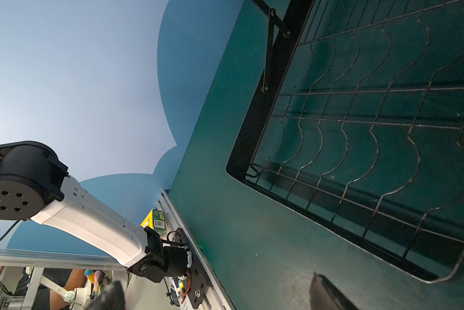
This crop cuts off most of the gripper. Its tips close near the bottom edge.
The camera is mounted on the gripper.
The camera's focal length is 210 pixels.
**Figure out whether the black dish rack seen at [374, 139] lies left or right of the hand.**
Right

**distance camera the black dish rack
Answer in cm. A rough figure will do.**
26 centimetres

